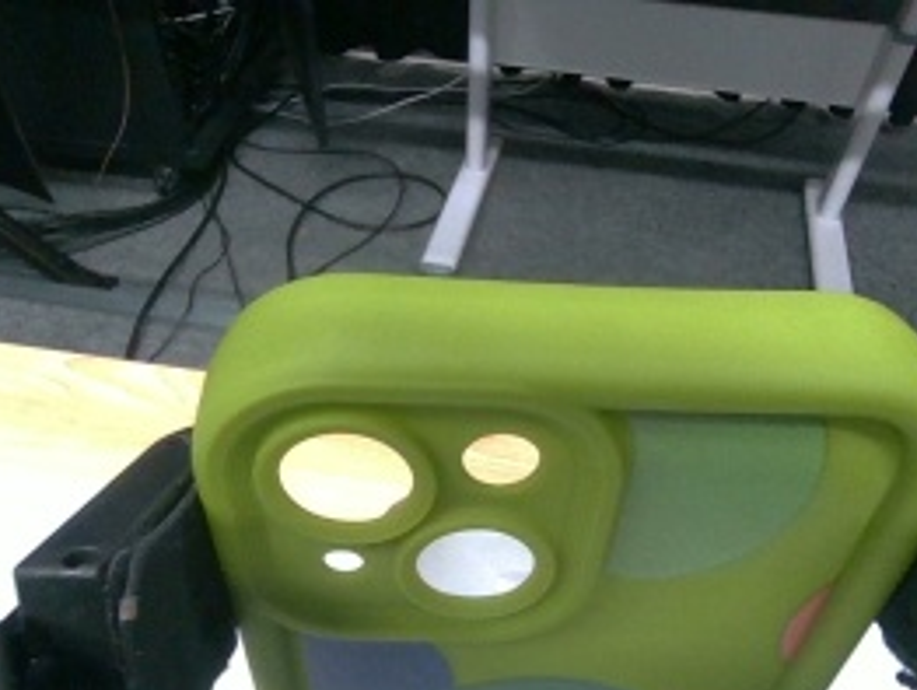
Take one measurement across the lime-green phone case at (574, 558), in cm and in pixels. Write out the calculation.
Physical size: about 7.2 cm
Opposite edges: (222, 558), (911, 558)
Size in pixels = 911 - 222 = 689 px
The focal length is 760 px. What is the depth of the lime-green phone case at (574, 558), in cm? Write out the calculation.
Distance = focal length * physical size / size in pixels = 760 * 7.2 / 689 = 7.9 cm
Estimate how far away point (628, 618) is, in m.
0.09
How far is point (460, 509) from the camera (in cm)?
7.6
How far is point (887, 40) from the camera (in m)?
1.31
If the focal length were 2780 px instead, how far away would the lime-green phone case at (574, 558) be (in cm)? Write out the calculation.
Distance = focal length * physical size / size in pixels = 2780 * 7.2 / 689 = 29.1 cm
